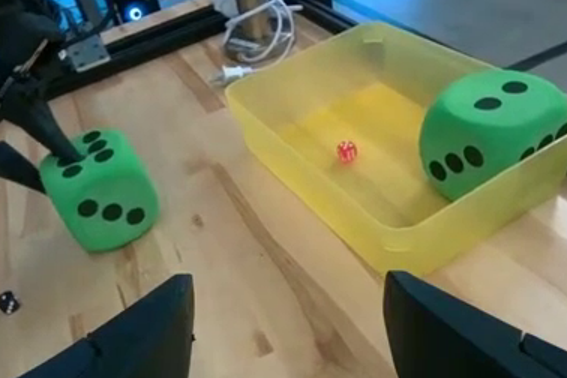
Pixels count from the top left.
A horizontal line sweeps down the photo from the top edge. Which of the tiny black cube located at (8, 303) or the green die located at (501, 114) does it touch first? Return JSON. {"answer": "the green die"}
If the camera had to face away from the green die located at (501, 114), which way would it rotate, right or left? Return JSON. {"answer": "left"}
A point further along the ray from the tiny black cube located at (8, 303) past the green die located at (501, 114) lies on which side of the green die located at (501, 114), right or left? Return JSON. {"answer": "right"}
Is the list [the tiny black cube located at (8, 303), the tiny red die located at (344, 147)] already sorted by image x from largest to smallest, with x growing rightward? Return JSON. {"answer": "no"}
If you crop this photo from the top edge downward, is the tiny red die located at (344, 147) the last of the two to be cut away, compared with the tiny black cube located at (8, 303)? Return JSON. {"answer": "no"}
